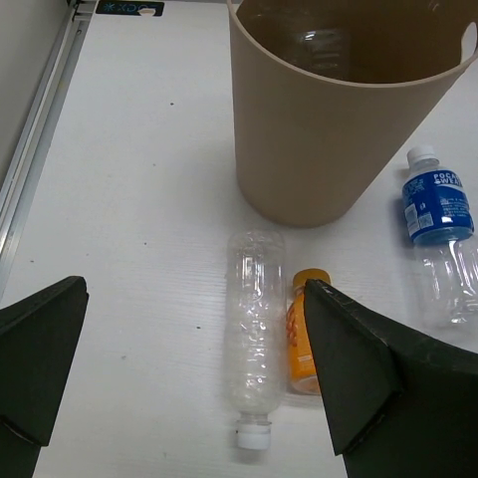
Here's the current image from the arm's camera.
Tell me whether the orange bottle at <304, 378> is left or right of the end effector.
To center on the orange bottle at <304, 378>, the arm must translate right.

Operator check: the blue-labelled bottle at <456, 294> left or right of TCP?
Compared with the jaws, the blue-labelled bottle at <456, 294> is off to the right.

